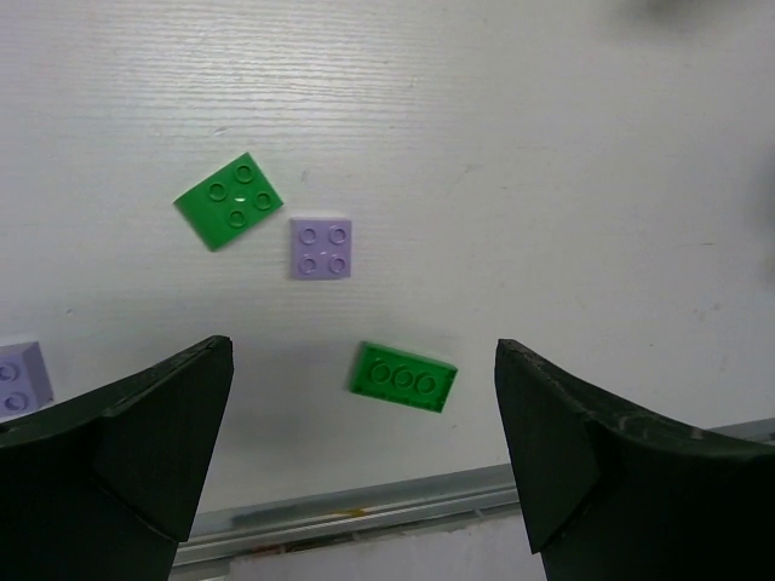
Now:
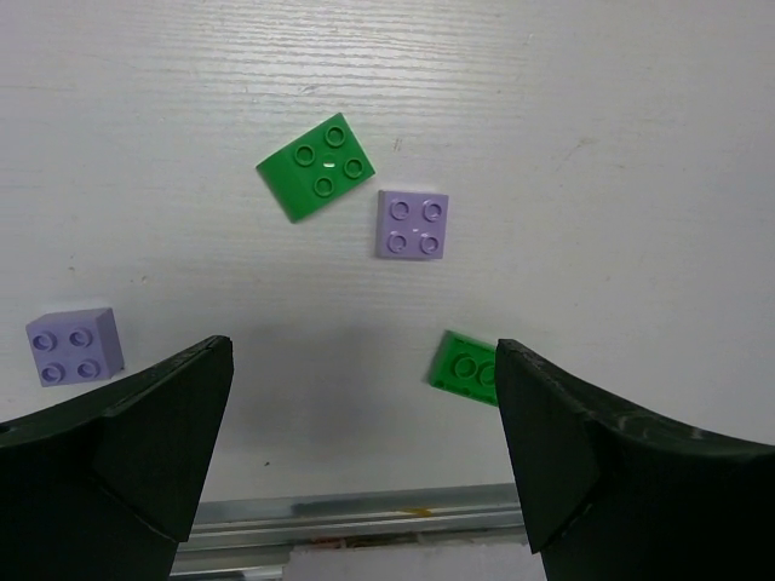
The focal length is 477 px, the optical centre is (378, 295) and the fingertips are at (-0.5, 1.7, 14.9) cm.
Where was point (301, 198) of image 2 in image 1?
[217, 229]
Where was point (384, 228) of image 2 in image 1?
[295, 252]
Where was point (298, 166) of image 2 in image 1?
[212, 201]
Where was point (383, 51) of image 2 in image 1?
[285, 95]
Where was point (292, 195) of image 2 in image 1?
[209, 227]
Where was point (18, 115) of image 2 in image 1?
out of view
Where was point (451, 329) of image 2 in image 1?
[365, 340]
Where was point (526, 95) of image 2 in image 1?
[415, 129]
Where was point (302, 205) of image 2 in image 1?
[218, 235]
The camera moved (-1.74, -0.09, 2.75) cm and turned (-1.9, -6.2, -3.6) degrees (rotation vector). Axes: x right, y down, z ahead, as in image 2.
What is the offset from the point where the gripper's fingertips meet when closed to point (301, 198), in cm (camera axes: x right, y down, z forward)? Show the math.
In image 1: (217, 229)
Lens distortion: small
Without the rotation = (217, 229) rotated by (1.9, 6.2, 3.6) degrees = (277, 207)
Shift in x = 277 − 301 = -24 px
Pixels from centre = 277 − 378 = -101 px
Depth = (focal length × move right − pixels from centre × move ahead) ÷ shift = (477 × (-1.74) − (-101) × 2.75) ÷ (-24) = (-829.98 − (-277.75)) ÷ (-24) = -552.23 ÷ (-24) = 23.0 cm
Right of the camera = (x − centre x) × depth ÷ focal length = (301 − 378) × 23.0 ÷ 477 = -3.7 cm
Down from the camera = (y − centre y) × depth ÷ focal length = (198 − 295) × 23.0 ÷ 477 = -4.7 cm
From the fingertips = (right, down, depth) − fingertips = (-3.7, -4.7, 23.0) − (-0.5, 1.7, 14.9) = (-3.2, -6.4, 8.1) cm
If I closed now, would that point be between the fingertips? no
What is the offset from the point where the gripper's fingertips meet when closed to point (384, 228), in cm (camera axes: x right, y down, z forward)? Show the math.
In image 1: (295, 252)
Lens distortion: small
Without the rotation = (295, 252) rotated by (1.9, 6.2, 3.6) degrees = (350, 233)
Shift in x = 350 − 384 = -34 px
Pixels from centre = 350 − 378 = -28 px
Depth = (focal length × move right − pixels from centre × move ahead) ÷ shift = (477 × (-1.74) − (-28) × 2.75) ÷ (-34) = (-829.98 − (-77)) ÷ (-34) = -752.98 ÷ (-34) = 22.1 cm
Right of the camera = (x − centre x) × depth ÷ focal length = (384 − 378) × 22.1 ÷ 477 = 0.3 cm
Down from the camera = (y − centre y) × depth ÷ focal length = (228 − 295) × 22.1 ÷ 477 = -3.1 cm
From the fingertips = (right, down, depth) − fingertips = (0.3, -3.1, 22.1) − (-0.5, 1.7, 14.9) = (0.8, -4.8, 7.2) cm
If I closed now, would that point be between the fingertips? no
